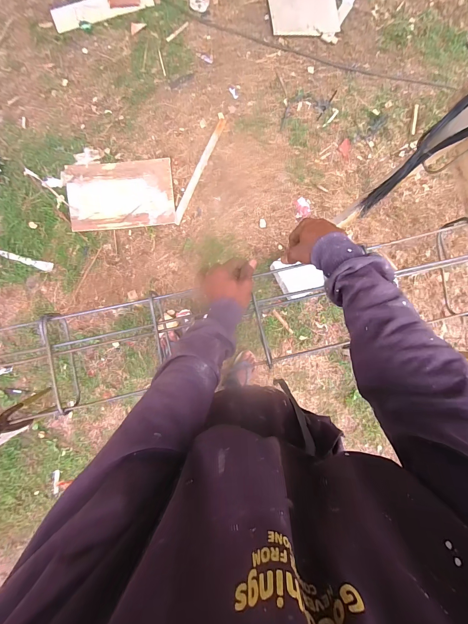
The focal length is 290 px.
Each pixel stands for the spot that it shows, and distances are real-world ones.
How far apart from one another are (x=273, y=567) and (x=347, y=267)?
322mm

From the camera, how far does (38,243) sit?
130.4cm

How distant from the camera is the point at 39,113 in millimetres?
1354

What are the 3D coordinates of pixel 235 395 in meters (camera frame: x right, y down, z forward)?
(0.002, 0.145, 0.501)

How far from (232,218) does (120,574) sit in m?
1.346

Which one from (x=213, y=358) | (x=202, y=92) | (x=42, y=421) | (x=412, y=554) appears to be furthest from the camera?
(x=202, y=92)

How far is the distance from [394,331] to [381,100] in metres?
1.651

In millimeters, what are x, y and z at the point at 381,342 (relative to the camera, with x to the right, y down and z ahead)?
(177, 37, 347)

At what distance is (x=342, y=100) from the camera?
1.427m

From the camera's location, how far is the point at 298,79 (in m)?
1.414

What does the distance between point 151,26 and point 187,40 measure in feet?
0.582

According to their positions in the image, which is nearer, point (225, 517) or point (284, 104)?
point (225, 517)

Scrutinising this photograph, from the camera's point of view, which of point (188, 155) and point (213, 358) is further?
point (188, 155)

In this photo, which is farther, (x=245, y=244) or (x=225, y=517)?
(x=245, y=244)

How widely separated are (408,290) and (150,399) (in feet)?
4.684

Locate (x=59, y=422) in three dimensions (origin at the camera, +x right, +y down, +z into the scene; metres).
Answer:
(-0.773, 0.487, 1.273)

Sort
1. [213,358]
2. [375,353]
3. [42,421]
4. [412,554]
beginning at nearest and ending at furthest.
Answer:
[412,554] → [375,353] → [213,358] → [42,421]

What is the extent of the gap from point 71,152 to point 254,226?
904 mm

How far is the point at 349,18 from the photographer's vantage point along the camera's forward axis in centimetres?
145.6

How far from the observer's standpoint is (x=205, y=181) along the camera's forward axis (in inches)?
54.10

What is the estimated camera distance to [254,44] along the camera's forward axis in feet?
4.646

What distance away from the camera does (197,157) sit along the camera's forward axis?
1367 millimetres

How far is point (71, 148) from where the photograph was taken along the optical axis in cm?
132.9
